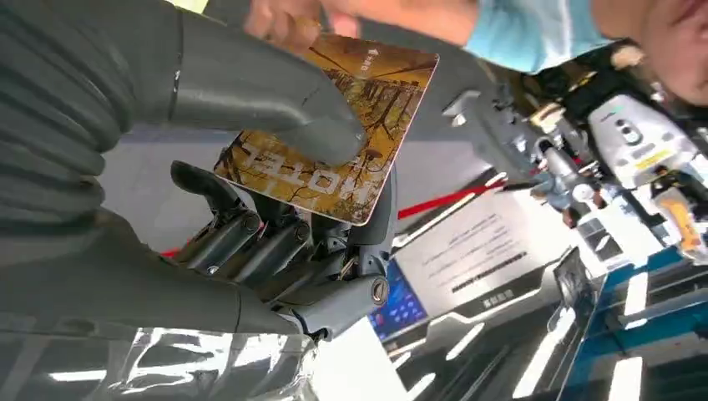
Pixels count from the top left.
Q: In this image, which is closer: the spot at pixel (548, 116) or the spot at pixel (619, 110)? Answer in a sentence.
A: That would be the spot at pixel (619, 110).
Q: In this image, which is closer: the spot at pixel (163, 235) or the spot at pixel (610, 139)? Answer in a sentence.
A: That would be the spot at pixel (610, 139).
Q: In this image, which is closer: the spot at pixel (446, 108) or the spot at pixel (170, 149)? Answer in a sentence.
A: That would be the spot at pixel (170, 149).
Q: Give me the range from the camera to the spot at pixel (448, 133). In centimeters, please. Answer in a sentence.
A: It's about 394 cm away.
